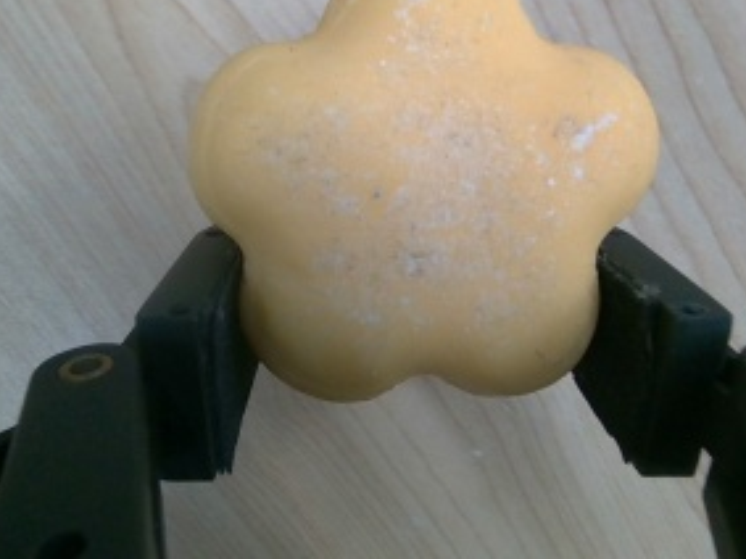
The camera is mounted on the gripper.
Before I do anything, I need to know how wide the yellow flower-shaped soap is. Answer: approximately 6.1 cm
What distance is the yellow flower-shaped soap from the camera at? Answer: approximately 7.1 cm
